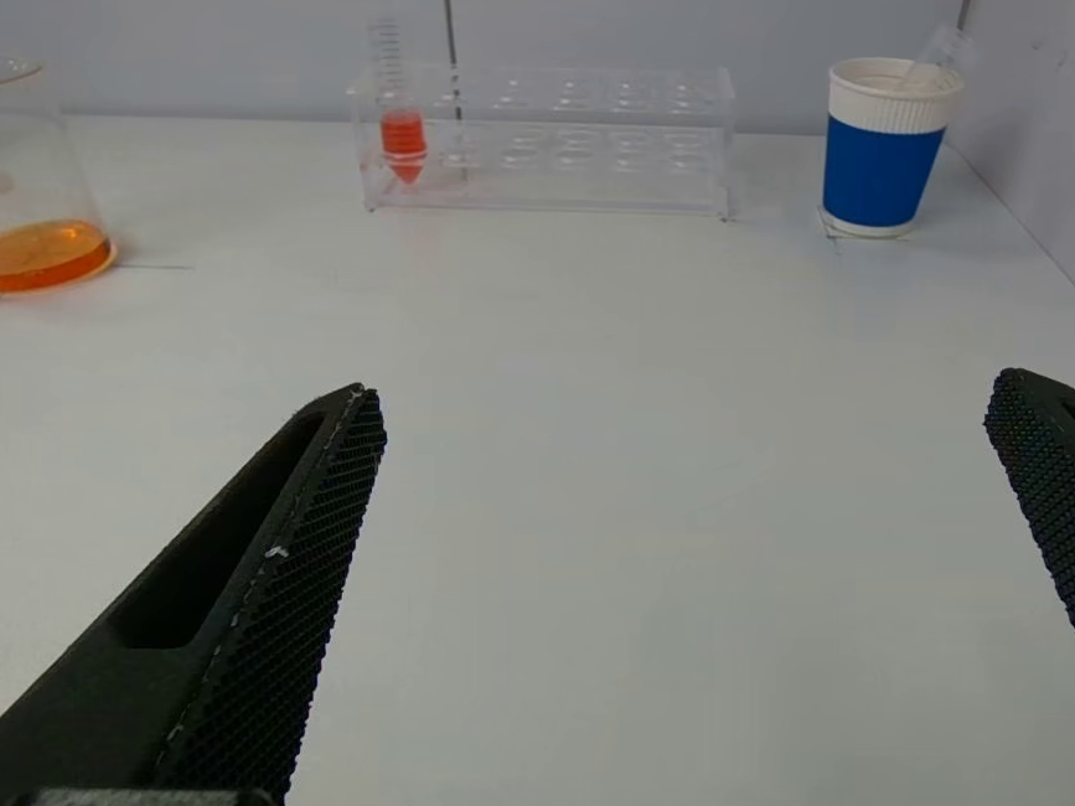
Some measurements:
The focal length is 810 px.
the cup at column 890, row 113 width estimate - 62 millimeters
